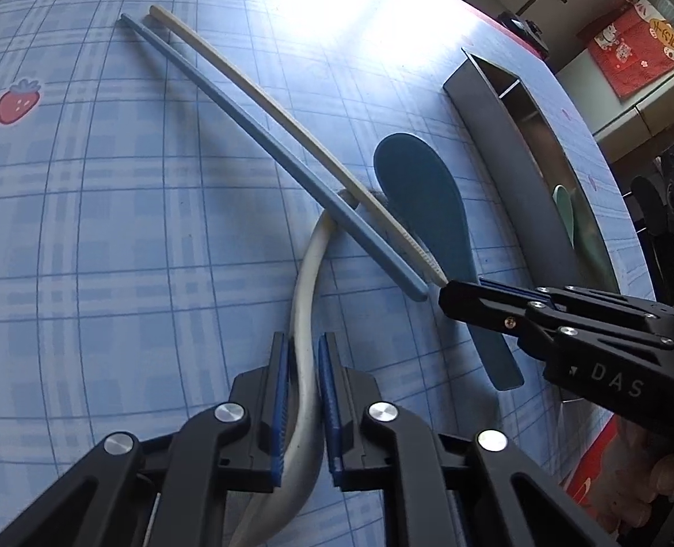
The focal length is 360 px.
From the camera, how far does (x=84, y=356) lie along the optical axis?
9.1cm

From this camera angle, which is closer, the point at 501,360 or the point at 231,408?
the point at 231,408

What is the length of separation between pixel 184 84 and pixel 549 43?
2.163 meters

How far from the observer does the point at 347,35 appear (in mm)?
220

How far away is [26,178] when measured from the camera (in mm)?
94

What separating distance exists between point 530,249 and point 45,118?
11.11 inches

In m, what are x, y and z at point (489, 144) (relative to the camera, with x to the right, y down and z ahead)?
(0.111, -0.091, 0.226)

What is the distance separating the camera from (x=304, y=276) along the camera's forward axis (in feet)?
0.411

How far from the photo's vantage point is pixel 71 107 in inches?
4.33

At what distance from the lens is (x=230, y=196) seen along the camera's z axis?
0.135m

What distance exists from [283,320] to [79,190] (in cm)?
9.4

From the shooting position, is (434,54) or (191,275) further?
(434,54)

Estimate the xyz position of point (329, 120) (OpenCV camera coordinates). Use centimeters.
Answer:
(-0.3, -8.1, 17.6)

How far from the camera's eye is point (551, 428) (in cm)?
18.8

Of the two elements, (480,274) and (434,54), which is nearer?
(480,274)

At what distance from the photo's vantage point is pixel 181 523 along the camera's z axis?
44 millimetres

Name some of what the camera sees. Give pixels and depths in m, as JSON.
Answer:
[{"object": "blue chopstick", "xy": [243, 120], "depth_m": 0.130}, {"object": "white spoon", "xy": [307, 293], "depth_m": 0.122}, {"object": "cream chopstick", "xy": [297, 130], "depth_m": 0.139}]

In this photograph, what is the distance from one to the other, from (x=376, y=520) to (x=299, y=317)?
0.091 meters
